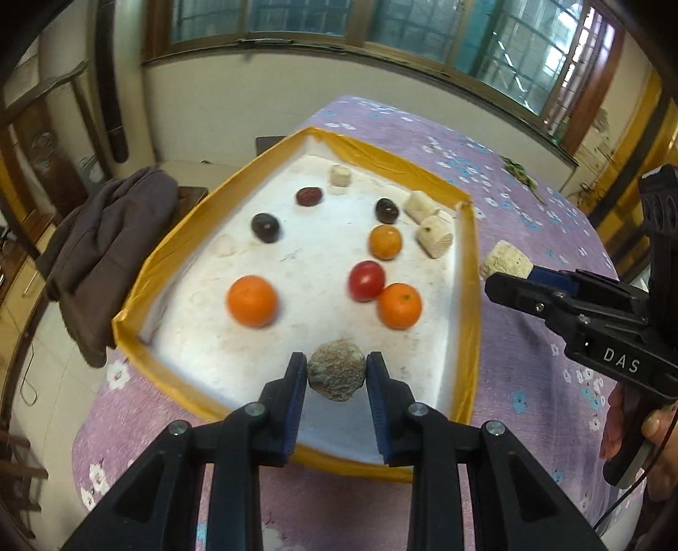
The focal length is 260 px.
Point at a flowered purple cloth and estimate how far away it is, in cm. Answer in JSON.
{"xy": [526, 349], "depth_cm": 21.5}
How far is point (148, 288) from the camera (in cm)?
13.7
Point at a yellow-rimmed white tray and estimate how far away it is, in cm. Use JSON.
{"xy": [175, 328], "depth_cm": 15.8}
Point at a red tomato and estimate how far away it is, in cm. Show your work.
Position in the image: (365, 278)
Endpoints: (366, 260), (366, 300)
Size in pixels = 300 - 260 = 40 px
Real size ≈ 3.0 cm
Distance = focal length × real size / size in pixels = 260 × 3.0 / 40 = 19.5 cm
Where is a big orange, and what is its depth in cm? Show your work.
Position in the image: (250, 297)
Endpoints: (238, 279), (267, 324)
Size in pixels = √((267 - 238)² + (324 - 279)²) = 54 px
Real size ≈ 3.4 cm
Distance = focal length × real size / size in pixels = 260 × 3.4 / 54 = 16.4 cm
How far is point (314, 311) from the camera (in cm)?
19.2
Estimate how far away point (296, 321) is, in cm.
18.5
